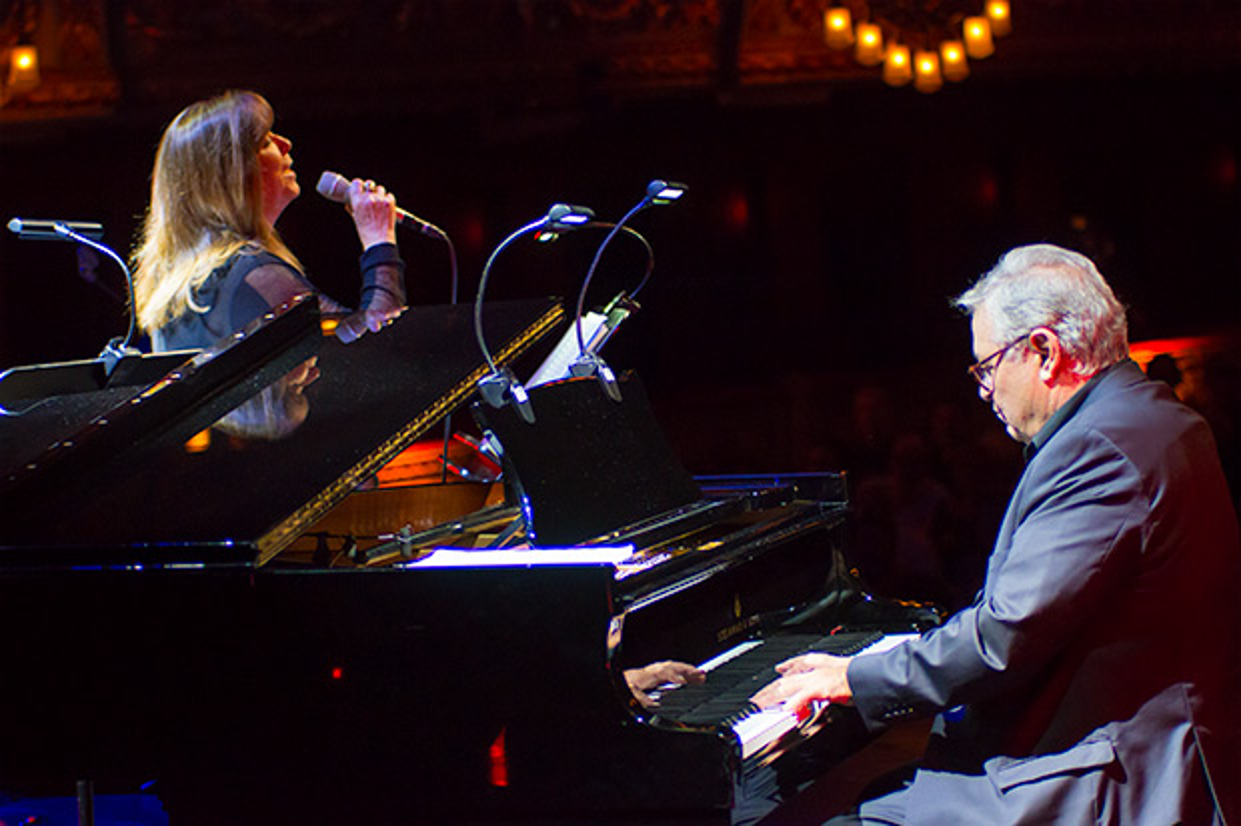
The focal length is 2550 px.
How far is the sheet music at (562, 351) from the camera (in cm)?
502.0
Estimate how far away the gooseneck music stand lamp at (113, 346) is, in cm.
519.9
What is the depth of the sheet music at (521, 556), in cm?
341.0
